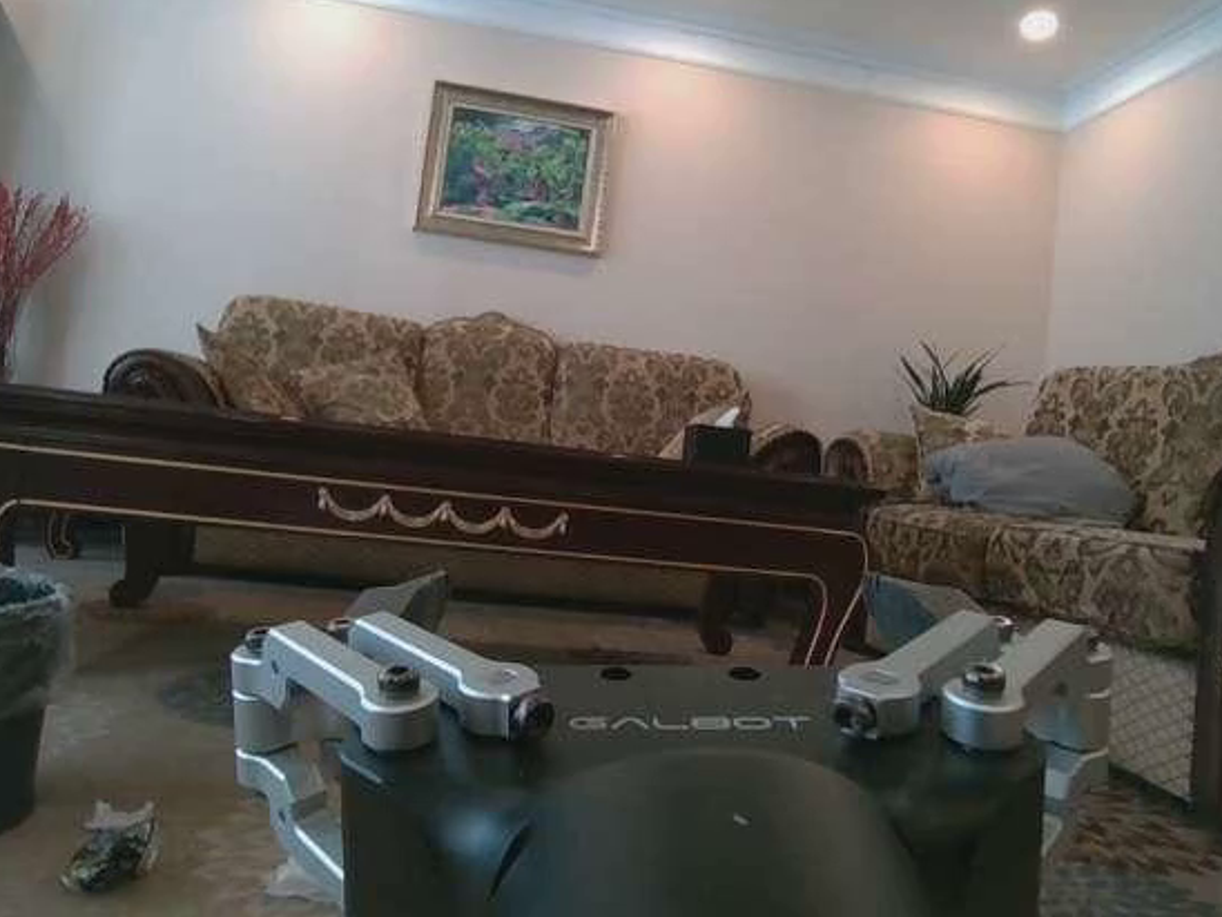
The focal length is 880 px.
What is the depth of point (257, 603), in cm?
224.4
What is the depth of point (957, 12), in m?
3.476
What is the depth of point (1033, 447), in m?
2.199
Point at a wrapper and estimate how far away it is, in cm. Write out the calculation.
Pixel: (110, 846)
Endpoints: (88, 835), (152, 865)
Apparent span = sqrt((152 - 88)**2 + (865 - 835)**2) = 71 px
Physical span ~ 7.5 cm
Distance = focal length * physical span / apparent span = 880 * 7.5 / 71 = 93.0 cm
